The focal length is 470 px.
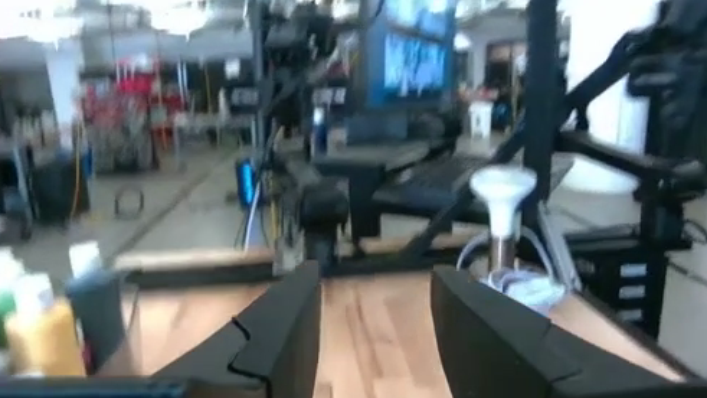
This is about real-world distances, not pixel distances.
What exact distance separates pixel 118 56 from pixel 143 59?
19.2cm

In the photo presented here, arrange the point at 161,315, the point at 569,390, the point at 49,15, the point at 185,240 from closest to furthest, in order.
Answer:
the point at 569,390
the point at 161,315
the point at 185,240
the point at 49,15

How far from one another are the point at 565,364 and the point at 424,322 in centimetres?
57.9

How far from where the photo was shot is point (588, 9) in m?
3.02

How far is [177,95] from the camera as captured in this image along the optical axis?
3974 mm

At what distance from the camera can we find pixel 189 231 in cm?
284.8

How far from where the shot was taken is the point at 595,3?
3.00 m

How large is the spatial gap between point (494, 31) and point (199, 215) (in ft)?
8.45

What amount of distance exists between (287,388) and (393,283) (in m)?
0.66

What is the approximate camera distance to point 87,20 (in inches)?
142.93

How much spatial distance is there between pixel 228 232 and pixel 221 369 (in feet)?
9.35

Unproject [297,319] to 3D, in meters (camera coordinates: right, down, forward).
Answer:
(-0.009, 0.020, 0.077)

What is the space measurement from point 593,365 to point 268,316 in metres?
0.05

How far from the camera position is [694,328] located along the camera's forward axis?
1844mm

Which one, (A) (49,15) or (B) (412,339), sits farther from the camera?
(A) (49,15)

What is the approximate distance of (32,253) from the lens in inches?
102.42

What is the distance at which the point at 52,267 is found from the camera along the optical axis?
242.9cm

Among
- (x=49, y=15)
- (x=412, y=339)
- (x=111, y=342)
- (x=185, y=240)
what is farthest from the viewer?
(x=49, y=15)

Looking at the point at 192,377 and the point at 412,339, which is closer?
the point at 192,377

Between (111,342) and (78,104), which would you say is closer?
(111,342)

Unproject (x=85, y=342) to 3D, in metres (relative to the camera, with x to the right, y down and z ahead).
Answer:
(-0.273, 0.146, 0.460)

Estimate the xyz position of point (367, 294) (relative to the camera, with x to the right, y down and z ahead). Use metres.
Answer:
(0.020, 0.139, 0.680)

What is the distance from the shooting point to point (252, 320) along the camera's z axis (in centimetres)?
7.5
